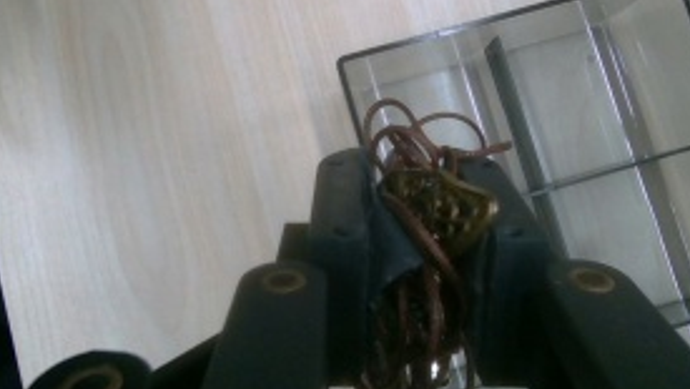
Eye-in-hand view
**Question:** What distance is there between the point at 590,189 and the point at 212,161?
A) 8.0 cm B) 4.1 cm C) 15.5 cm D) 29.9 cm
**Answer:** C

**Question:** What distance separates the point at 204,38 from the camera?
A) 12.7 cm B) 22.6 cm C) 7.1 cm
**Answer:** B

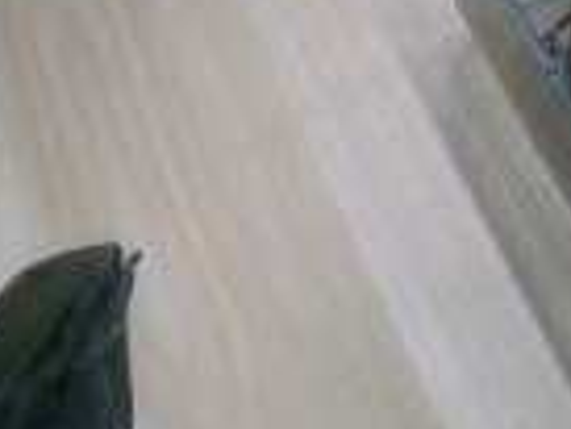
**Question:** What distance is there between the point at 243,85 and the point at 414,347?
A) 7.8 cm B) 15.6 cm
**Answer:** A

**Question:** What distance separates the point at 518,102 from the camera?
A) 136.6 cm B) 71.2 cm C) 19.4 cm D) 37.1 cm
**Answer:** C

